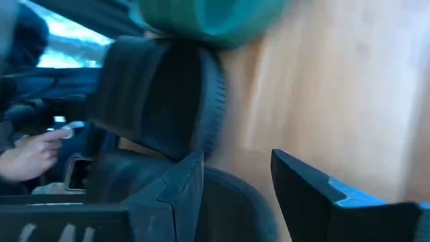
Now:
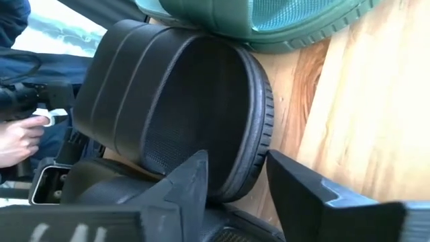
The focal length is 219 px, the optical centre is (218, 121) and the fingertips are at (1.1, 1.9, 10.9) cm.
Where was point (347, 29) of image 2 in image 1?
[275, 26]
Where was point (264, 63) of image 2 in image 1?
[223, 57]
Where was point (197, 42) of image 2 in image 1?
[172, 48]
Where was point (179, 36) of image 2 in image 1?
[162, 46]
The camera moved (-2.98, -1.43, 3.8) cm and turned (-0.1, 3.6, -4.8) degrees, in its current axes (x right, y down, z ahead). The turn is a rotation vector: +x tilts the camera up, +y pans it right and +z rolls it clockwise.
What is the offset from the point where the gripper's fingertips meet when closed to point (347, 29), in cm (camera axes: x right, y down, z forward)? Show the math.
In image 1: (275, 26)
Lens distortion: small
Without the rotation = (275, 26) rotated by (0.1, -3.6, 4.8) degrees = (268, 31)
Parallax in x = 268 - 347 = -79 px
Pixels from centre = 268 - 218 = 50 px
Depth = (focal length * move right - pixels from centre * move ahead) / parallax = (219 * (-2.98) - 50 * 3.8) / (-79) = (-652.62 - 190) / (-79) = -842.62 / (-79) = 10.7 cm
Right of the camera = (x - centre x) * depth / focal length = (347 - 218) * 10.7 / 219 = 6.3 cm
Down from the camera = (y - centre y) * depth / focal length = (29 - 121) * 10.7 / 219 = -4.5 cm
From the fingertips = (right, down, depth) - fingertips = (6.3, -4.5, 10.7) - (1.1, 1.9, 10.9) = (5.2, -6.4, -0.2) cm
Would the fingertips close on that exact spot? no
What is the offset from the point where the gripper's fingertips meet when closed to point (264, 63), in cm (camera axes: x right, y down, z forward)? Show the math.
In image 1: (223, 57)
Lens distortion: small
Without the rotation = (223, 57) rotated by (0.1, -3.6, 4.8) degrees = (215, 57)
Parallax in x = 215 - 264 = -49 px
Pixels from centre = 215 - 218 = -3 px
Depth = (focal length * move right - pixels from centre * move ahead) / parallax = (219 * (-2.98) - (-3) * 3.8) / (-49) = (-652.62 - (-11.4)) / (-49) = -641.22 / (-49) = 13.1 cm
Right of the camera = (x - centre x) * depth / focal length = (264 - 218) * 13.1 / 219 = 2.8 cm
Down from the camera = (y - centre y) * depth / focal length = (63 - 121) * 13.1 / 219 = -3.5 cm
From the fingertips = (right, down, depth) - fingertips = (2.8, -3.5, 13.1) - (1.1, 1.9, 10.9) = (1.7, -5.4, 2.2) cm
Would the fingertips close on that exact spot? no
